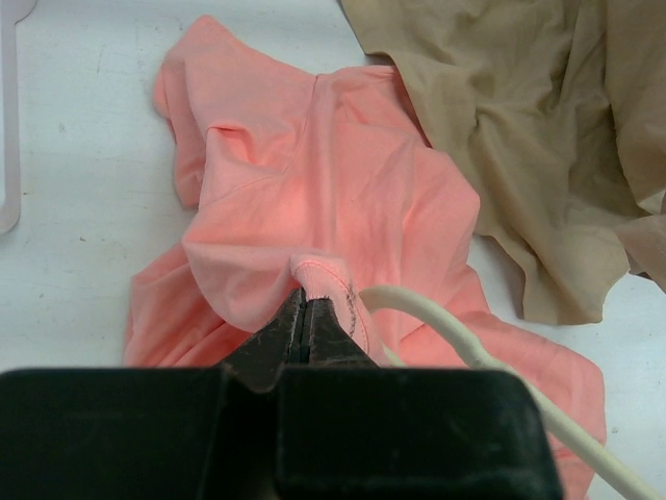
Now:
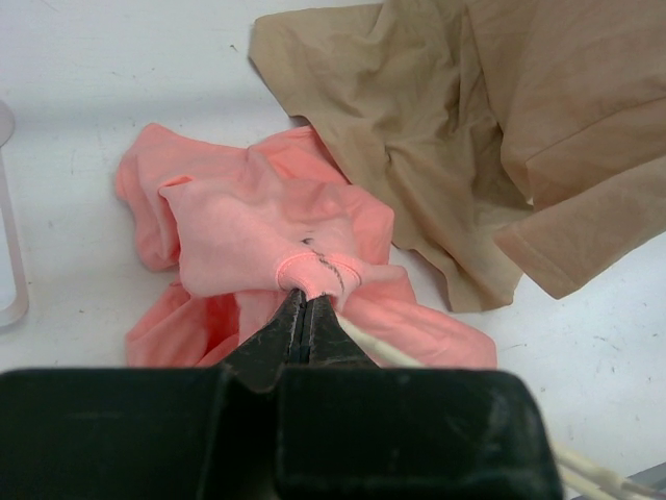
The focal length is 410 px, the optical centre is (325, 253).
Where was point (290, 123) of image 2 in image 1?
[366, 62]
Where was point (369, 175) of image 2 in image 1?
[452, 139]
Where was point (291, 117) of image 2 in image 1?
[368, 55]
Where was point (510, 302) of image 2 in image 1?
[599, 320]
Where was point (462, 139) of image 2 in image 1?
[564, 117]
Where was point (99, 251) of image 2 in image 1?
[115, 171]
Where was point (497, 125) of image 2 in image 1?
[609, 107]
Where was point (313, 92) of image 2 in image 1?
[399, 29]
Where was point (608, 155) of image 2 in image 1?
out of view
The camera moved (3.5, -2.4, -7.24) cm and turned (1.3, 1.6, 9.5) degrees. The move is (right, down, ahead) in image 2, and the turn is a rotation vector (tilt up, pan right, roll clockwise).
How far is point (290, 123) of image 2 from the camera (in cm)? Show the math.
Same point in image 1: (366, 62)
Lens distortion: small
Corrected for the turn = (366, 62) rotated by (-1.3, -1.6, -9.5) degrees = (323, 70)
Disparity in y = 70 - 123 = -53 px
Pixels from centre = 70 - 253 = -183 px
Depth = (focal length * move down - pixels from centre * move ahead) / disparity = (410 * (-2.4) - (-183) * (-7.24)) / (-53) = (-984 - 1324.92) / (-53) = -2308.92 / (-53) = 43.6 cm
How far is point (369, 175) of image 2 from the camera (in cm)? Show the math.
Same point in image 1: (452, 139)
Lens distortion: small
Corrected for the turn = (452, 139) rotated by (-1.3, -1.6, -9.5) degrees = (419, 132)
Disparity in x = 419 - 369 = 50 px
Pixels from centre = 419 - 325 = 94 px
Depth = (focal length * move right - pixels from centre * move ahead) / disparity = (410 * 3.5 - 94 * (-7.24)) / 50 = (1435 - (-680.56)) / 50 = 2115.56 / 50 = 42.3 cm
